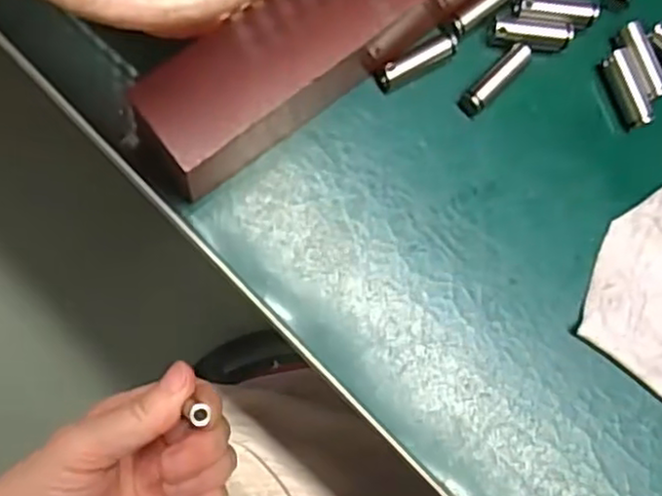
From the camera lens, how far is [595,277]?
223 mm

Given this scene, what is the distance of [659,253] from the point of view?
226mm

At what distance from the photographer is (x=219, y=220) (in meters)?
0.209

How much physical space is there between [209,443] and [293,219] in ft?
0.319

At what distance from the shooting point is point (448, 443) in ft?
0.693

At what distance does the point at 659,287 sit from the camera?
22.4cm

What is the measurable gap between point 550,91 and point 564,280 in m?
0.061

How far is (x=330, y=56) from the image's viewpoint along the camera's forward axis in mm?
182

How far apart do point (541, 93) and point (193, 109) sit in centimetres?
11.7

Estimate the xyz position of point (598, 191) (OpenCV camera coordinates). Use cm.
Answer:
(8.4, -1.7, 22.9)

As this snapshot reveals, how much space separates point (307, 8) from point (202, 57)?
0.030 metres

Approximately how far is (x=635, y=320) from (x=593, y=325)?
15mm

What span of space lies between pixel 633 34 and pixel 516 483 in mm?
144

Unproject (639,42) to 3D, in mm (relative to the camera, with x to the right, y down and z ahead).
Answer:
(94, -62, 229)

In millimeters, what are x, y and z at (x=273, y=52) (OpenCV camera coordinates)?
(-15, -49, 180)

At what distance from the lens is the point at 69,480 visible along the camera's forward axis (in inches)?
9.13

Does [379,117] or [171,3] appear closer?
[171,3]

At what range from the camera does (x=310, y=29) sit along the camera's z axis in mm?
182

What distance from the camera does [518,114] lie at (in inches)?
9.04

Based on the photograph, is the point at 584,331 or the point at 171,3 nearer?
the point at 171,3
